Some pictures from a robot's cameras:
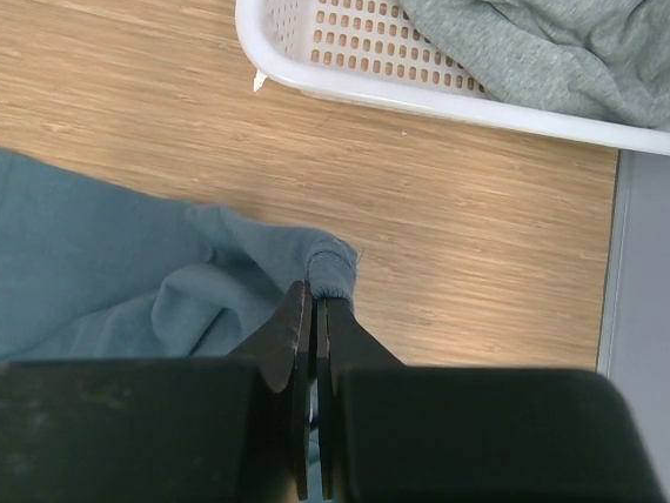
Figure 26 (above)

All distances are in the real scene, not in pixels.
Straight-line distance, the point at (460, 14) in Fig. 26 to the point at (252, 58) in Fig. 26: 18 cm.
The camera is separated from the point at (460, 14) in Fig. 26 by 33 cm.
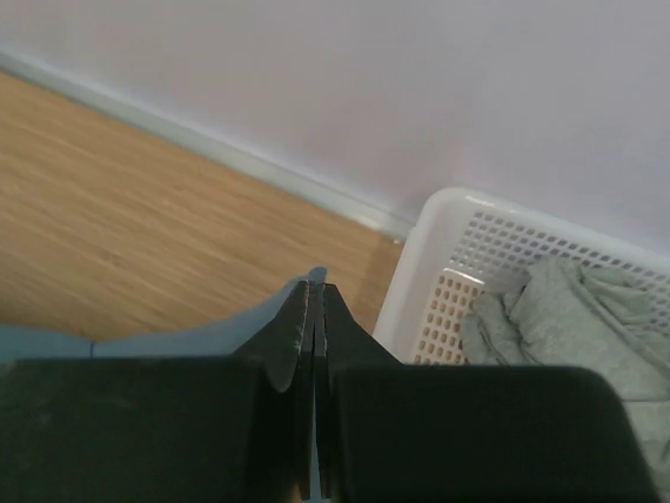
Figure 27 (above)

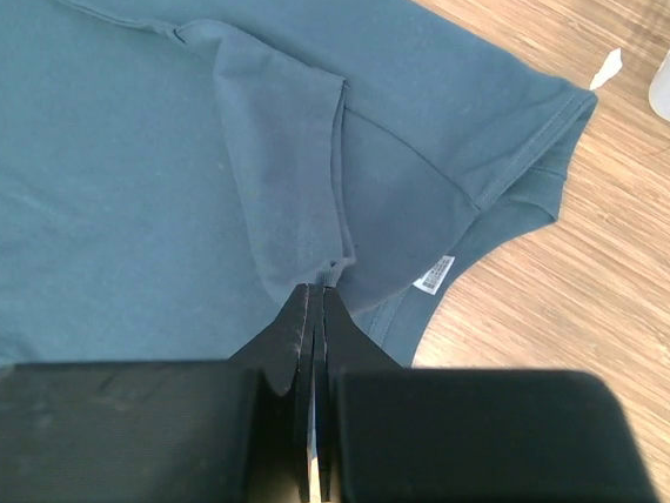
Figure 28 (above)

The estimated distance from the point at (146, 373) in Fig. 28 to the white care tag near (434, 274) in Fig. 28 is 27 cm.
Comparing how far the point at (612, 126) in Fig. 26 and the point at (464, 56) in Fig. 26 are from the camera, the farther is the point at (464, 56) in Fig. 26.
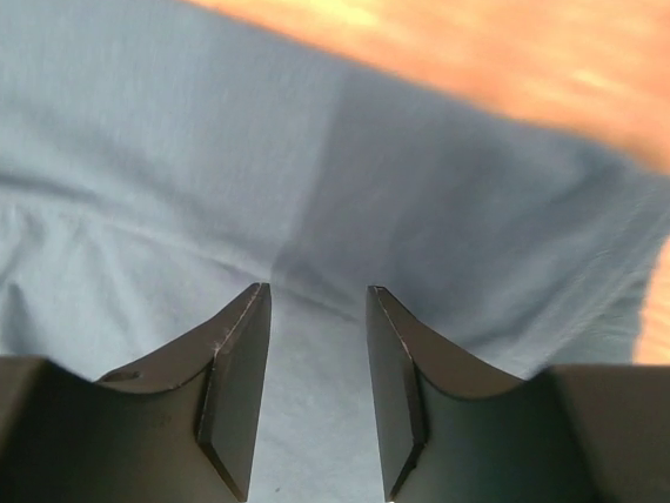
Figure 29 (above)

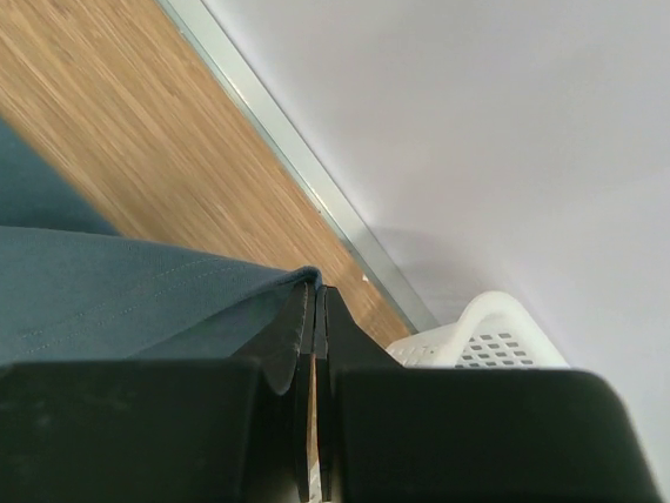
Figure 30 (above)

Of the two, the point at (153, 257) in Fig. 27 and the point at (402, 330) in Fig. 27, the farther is the point at (153, 257) in Fig. 27.
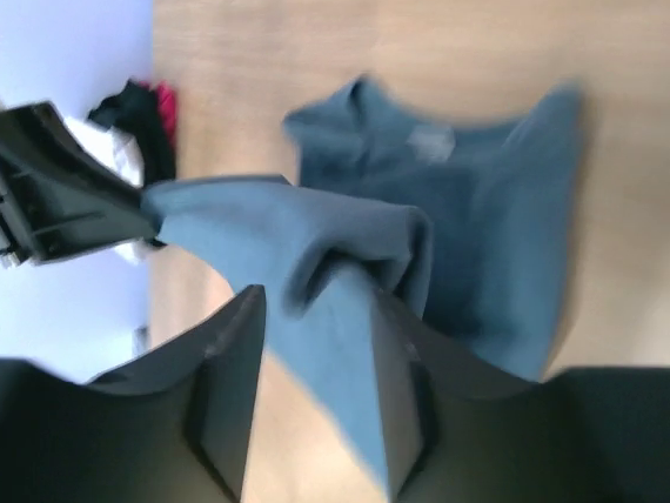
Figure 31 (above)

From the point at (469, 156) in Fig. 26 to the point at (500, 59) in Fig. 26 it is 7 cm.
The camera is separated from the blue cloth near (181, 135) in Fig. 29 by 16 cm.
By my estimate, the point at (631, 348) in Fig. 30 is 29 cm from the camera.
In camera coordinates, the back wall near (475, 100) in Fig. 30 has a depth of 23 cm.
